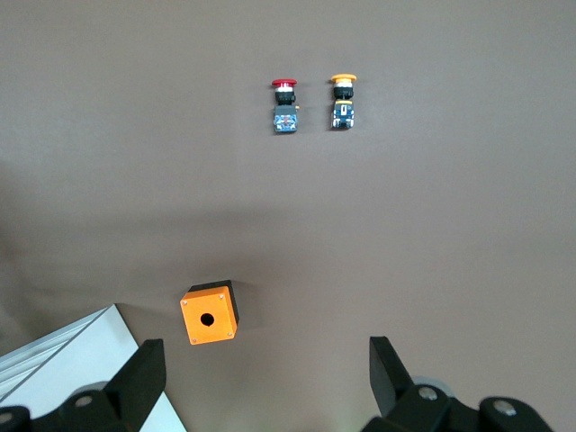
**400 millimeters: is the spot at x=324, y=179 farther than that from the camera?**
Yes

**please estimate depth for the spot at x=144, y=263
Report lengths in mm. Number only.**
599

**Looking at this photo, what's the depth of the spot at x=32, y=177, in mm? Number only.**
573

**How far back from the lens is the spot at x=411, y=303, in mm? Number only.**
609

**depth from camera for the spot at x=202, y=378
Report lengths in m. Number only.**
0.639

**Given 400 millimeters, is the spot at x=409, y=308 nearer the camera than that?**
No

